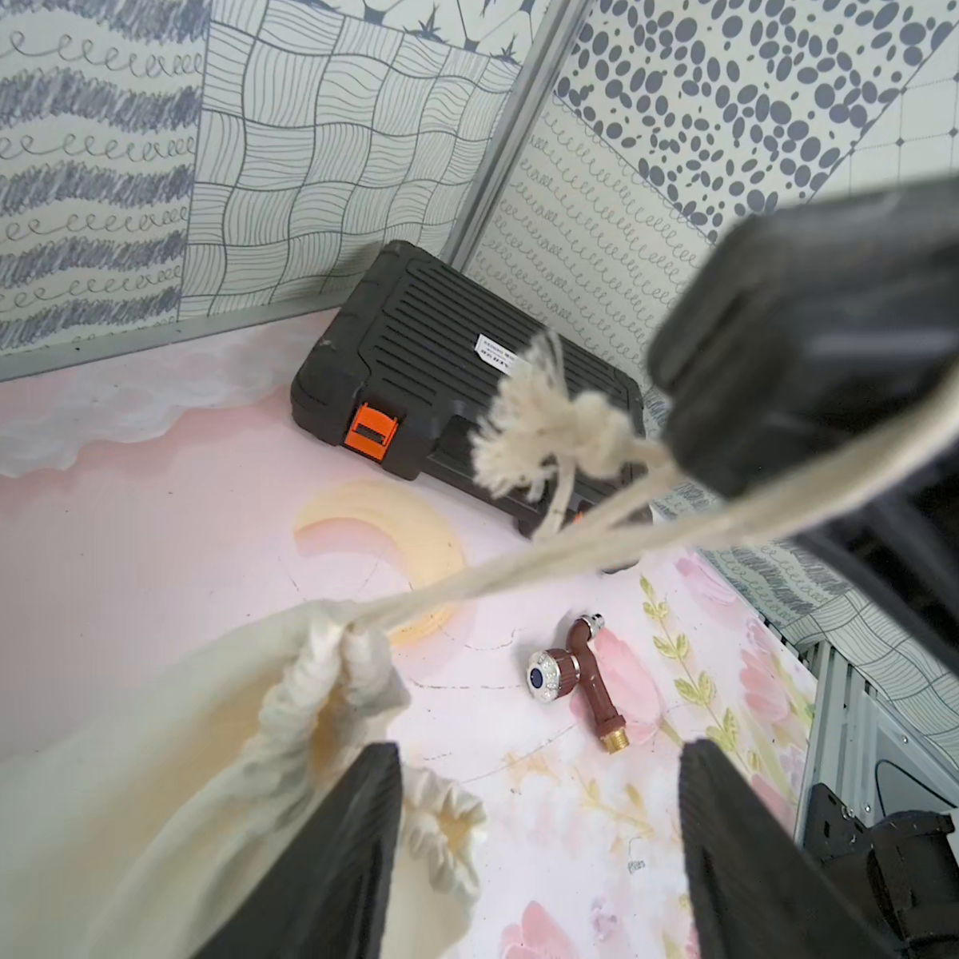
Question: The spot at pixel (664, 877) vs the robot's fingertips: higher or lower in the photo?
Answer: lower

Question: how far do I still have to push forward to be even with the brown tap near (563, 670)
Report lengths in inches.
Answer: 10.5 in

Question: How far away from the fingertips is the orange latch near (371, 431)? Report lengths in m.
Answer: 0.418 m

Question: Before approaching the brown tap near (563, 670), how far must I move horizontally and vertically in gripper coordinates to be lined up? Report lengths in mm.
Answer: 19 mm right / 257 mm down

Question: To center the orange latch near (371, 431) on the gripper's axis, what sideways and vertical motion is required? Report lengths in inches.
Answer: 5.9 in left / 4.0 in down

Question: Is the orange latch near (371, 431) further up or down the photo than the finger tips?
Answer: up

